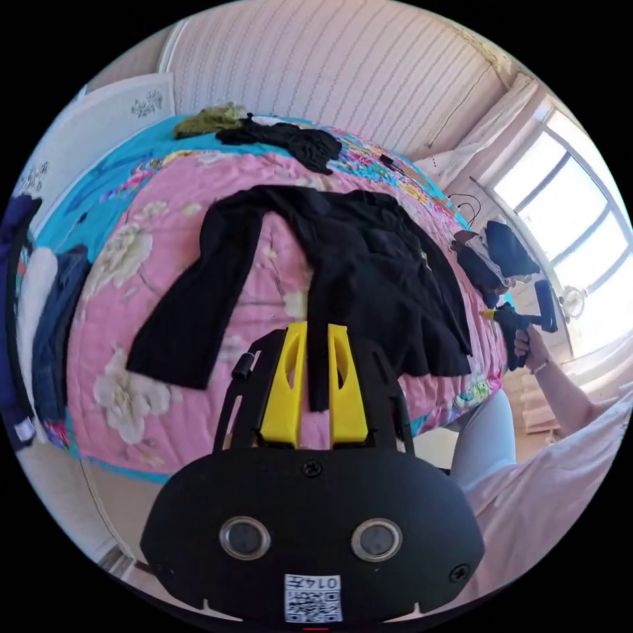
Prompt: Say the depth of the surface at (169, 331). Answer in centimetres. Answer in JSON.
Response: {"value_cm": 20.6}

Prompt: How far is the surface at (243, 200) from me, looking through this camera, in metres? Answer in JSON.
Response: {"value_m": 0.311}

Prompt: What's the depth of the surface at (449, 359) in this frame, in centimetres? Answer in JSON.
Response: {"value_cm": 35.8}

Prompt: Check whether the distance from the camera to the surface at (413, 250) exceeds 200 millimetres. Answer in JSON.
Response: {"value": true}

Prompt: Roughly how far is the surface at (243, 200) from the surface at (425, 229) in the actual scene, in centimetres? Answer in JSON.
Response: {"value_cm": 65.3}

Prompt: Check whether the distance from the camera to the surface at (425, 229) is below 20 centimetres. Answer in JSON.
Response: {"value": false}

